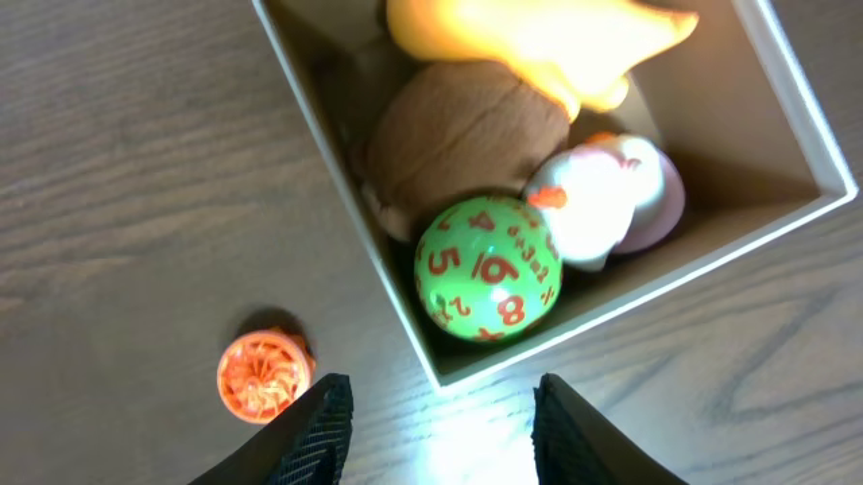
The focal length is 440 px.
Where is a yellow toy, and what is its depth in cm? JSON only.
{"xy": [571, 42], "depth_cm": 20.8}
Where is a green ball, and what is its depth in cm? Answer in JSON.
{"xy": [487, 267], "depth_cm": 17.3}
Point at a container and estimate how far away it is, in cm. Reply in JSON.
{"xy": [720, 103], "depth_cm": 21.5}
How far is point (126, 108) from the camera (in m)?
0.27
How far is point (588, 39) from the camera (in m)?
0.21
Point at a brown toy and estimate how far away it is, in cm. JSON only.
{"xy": [472, 128], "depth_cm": 19.3}
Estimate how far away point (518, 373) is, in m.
0.27
